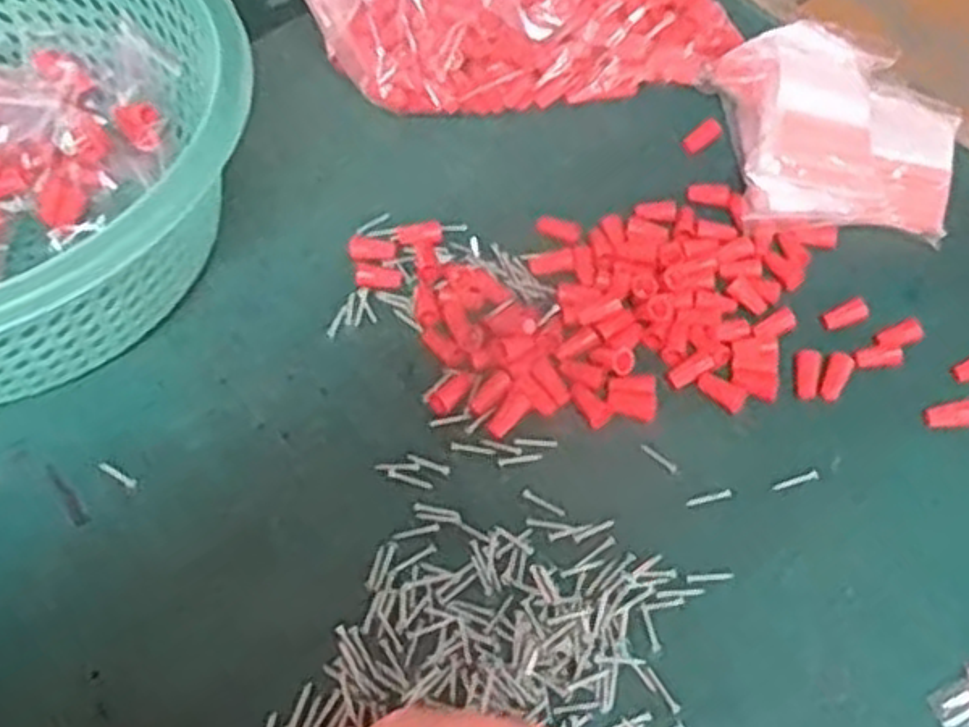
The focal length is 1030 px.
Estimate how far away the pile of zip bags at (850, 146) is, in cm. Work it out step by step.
Opposite edges: (729, 121), (961, 121)
Real size ≈ 13.2 cm
Apparent size = 961 - 729 = 232 px
Depth = focal length · real size / apparent size = 1030 · 13.2 / 232 = 58.6 cm
